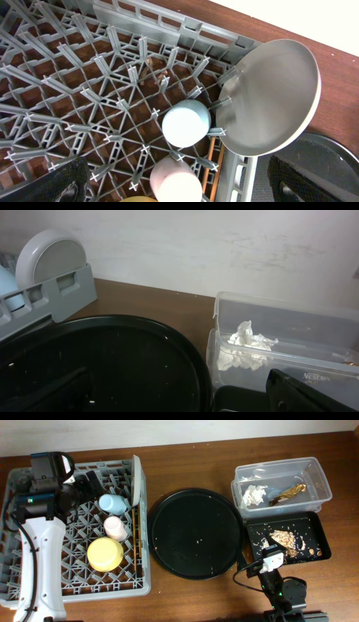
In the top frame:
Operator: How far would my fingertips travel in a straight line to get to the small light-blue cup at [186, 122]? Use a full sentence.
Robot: Right now, the small light-blue cup at [186, 122] is 6.3 inches from the gripper tips.
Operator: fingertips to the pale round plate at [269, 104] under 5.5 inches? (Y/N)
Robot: N
